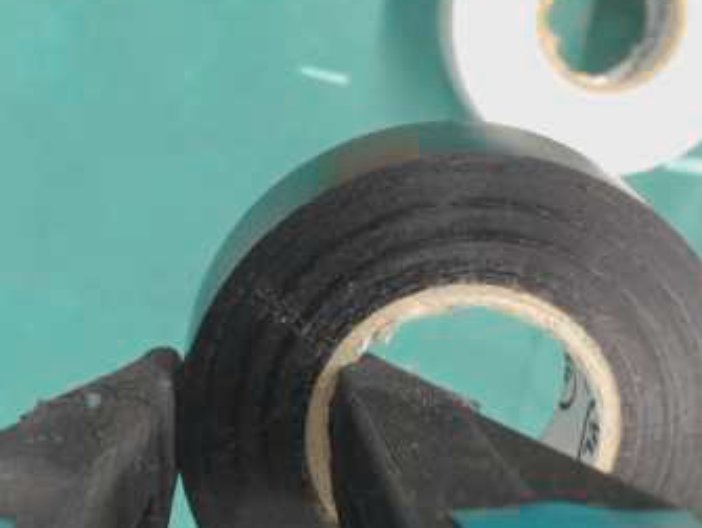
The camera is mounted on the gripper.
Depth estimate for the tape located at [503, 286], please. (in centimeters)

That's 14.5 cm.

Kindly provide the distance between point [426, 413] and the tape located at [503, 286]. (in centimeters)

approx 2.4 cm

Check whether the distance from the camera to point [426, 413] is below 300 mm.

Yes.

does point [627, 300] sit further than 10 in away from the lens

No.

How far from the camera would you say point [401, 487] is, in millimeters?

I'd estimate 104 mm.

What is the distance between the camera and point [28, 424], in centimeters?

Roughly 12.3 cm.

